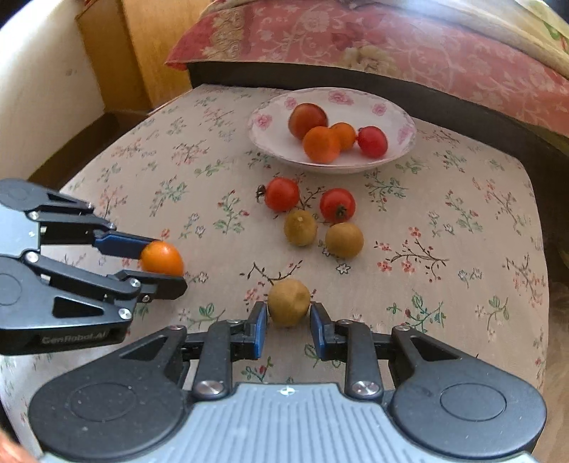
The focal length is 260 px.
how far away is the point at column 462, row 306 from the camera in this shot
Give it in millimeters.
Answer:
About 156mm.
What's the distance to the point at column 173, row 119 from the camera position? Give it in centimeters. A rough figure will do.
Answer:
About 36cm.
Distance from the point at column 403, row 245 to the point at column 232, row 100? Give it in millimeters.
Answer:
About 346mm.
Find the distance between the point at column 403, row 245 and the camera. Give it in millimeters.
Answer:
About 193mm.
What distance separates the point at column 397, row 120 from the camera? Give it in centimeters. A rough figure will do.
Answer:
About 26cm.
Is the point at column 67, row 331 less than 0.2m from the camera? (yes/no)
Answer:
Yes.
